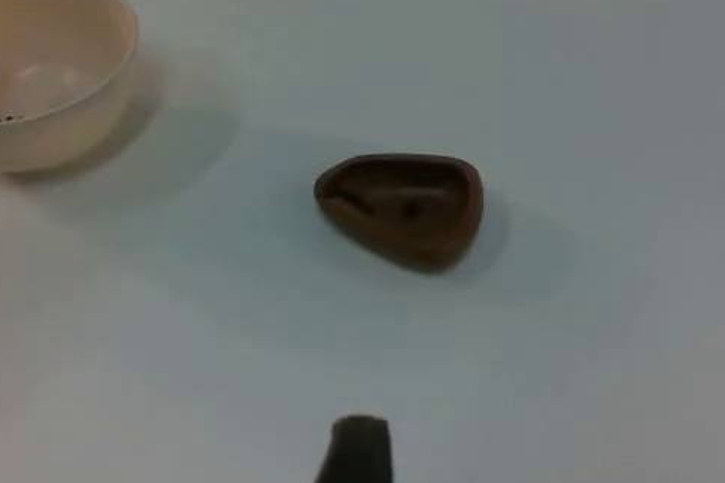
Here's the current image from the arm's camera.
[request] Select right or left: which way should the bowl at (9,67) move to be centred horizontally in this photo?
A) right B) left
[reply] A
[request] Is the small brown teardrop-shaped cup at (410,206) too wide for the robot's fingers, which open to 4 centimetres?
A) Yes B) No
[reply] A
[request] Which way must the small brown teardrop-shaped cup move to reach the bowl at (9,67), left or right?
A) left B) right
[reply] A
